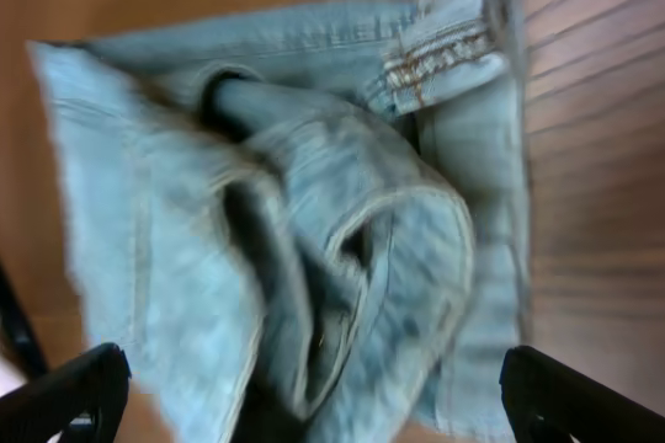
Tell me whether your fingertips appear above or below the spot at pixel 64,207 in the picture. The fingertips appear below the spot at pixel 64,207 in the picture.
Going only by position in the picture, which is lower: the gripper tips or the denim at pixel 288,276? The gripper tips are lower in the picture.
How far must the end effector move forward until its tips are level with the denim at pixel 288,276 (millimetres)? Estimated 58 mm.
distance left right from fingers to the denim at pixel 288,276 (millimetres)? Roughly 10 mm to the left.
